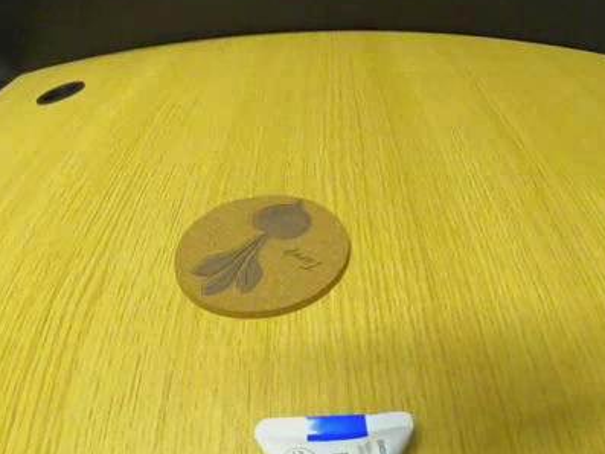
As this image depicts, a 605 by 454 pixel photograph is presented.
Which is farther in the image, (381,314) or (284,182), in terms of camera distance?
(284,182)

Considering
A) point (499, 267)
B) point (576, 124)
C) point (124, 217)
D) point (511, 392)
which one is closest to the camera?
point (511, 392)

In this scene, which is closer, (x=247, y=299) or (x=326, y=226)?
(x=247, y=299)

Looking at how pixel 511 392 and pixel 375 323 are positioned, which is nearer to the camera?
pixel 511 392

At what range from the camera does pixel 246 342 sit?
0.169 meters

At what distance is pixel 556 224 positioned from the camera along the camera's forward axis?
215 mm

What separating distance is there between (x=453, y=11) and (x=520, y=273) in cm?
40.7

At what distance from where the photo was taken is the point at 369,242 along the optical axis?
207mm

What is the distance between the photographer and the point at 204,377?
0.158 metres

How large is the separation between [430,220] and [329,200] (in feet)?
0.160

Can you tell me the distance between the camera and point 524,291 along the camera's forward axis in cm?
18.1

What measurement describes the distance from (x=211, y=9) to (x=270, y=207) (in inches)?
14.74

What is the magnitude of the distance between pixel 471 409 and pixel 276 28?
48.3 cm

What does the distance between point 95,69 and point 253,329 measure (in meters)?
0.439

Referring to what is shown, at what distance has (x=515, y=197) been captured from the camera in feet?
0.766

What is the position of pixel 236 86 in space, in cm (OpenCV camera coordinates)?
(-5.2, -12.7, 36.9)

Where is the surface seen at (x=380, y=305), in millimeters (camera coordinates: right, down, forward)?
(29, 33, 178)

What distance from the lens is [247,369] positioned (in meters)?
0.159

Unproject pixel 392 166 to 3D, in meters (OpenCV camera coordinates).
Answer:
(0.047, -0.038, 0.259)

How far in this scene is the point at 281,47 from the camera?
448 mm

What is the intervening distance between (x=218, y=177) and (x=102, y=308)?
0.342ft

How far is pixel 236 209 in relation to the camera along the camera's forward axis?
227mm

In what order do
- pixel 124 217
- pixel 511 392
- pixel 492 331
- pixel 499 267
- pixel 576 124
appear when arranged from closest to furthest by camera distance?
pixel 511 392 → pixel 492 331 → pixel 499 267 → pixel 124 217 → pixel 576 124
